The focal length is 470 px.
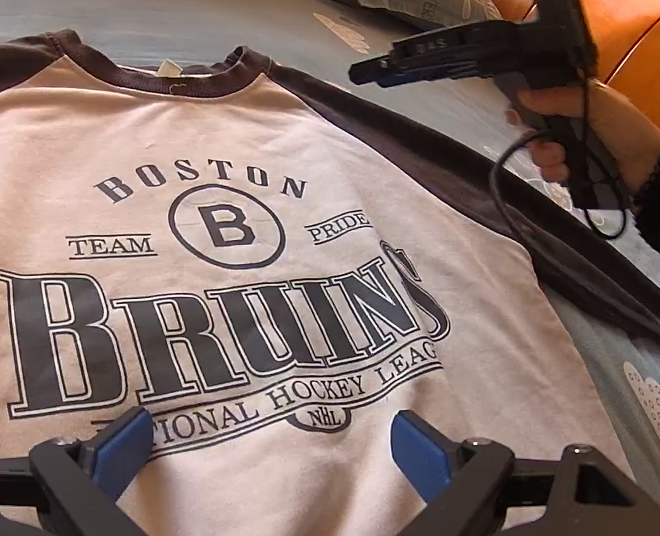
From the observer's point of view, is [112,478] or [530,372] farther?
[530,372]

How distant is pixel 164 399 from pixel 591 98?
1.012 ft

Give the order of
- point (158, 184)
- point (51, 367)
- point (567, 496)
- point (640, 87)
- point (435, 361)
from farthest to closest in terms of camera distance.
1. point (640, 87)
2. point (158, 184)
3. point (435, 361)
4. point (51, 367)
5. point (567, 496)

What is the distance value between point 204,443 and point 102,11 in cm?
43.4

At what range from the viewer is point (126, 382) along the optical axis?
6.00 inches

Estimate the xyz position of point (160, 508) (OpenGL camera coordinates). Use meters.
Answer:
(-0.053, -0.076, -0.127)

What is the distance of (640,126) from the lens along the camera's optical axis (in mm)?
262

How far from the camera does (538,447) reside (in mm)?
226

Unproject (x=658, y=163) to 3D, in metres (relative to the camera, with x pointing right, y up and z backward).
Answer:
(0.231, 0.077, -0.263)

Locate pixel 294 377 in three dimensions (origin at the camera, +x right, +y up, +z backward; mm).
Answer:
(-14, -44, -185)

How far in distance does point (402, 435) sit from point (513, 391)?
0.471 ft

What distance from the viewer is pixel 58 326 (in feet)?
0.502

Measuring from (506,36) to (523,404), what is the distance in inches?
8.95

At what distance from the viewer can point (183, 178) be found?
0.815 ft

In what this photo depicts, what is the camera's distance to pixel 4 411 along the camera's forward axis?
121 mm

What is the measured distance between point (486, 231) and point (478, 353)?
0.114 meters

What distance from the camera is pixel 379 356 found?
0.215m

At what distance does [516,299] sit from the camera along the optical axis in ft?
0.998

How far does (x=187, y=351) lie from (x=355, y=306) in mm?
90

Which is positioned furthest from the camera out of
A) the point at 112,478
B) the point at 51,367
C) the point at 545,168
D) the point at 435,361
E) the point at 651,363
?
the point at 651,363

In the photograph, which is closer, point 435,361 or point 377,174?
point 435,361

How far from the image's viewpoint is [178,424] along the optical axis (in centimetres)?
15.1

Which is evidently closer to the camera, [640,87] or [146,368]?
[146,368]
